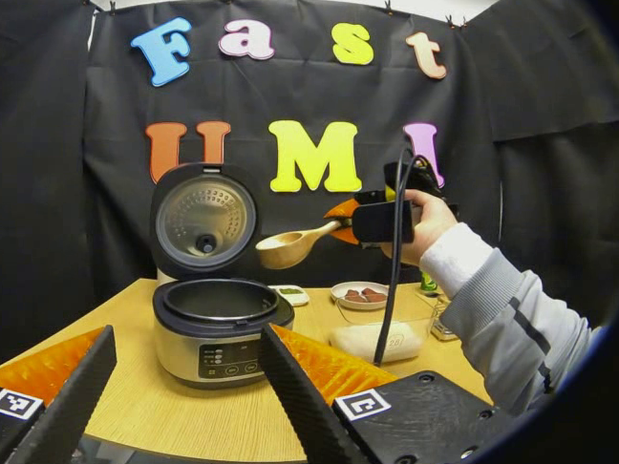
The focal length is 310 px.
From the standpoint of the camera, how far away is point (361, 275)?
3.811ft

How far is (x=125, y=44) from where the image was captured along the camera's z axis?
84.0 centimetres

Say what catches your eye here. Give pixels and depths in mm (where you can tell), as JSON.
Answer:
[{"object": "inner pot", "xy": [220, 299], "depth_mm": 529}, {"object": "wooden spoon", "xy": [291, 245]}]

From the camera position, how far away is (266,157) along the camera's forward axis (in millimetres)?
1033

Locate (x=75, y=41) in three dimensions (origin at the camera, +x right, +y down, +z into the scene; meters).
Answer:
(-0.806, -0.829, 0.675)

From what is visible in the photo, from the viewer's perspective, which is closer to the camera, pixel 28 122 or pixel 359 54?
pixel 28 122

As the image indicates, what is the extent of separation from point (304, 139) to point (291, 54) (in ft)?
1.312

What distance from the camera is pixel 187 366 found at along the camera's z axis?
381 mm

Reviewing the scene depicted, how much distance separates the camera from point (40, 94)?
595 mm

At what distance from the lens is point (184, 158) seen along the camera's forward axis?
96.6 cm

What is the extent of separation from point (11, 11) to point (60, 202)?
0.819 metres

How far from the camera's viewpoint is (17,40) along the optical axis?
1.391ft

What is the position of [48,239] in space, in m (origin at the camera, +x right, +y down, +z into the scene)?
(-0.827, 0.053, 0.721)

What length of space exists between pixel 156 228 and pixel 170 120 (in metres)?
0.650

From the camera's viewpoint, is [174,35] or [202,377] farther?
[174,35]

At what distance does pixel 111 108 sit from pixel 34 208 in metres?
0.515

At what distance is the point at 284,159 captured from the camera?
41.24 inches

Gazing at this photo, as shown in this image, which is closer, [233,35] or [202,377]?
[202,377]
